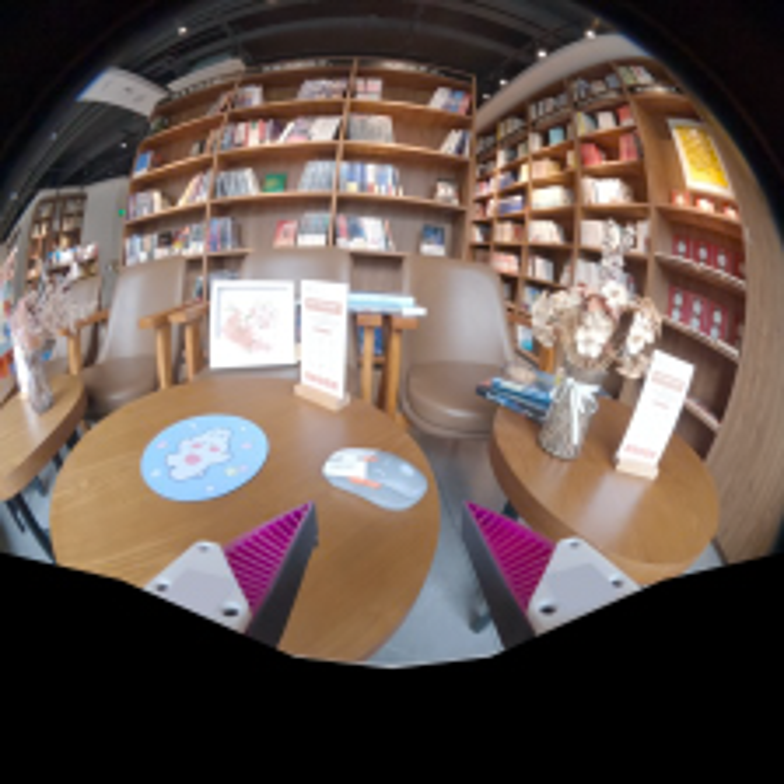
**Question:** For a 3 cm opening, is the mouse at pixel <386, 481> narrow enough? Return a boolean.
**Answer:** false

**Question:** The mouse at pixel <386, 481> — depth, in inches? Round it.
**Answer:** 13 in

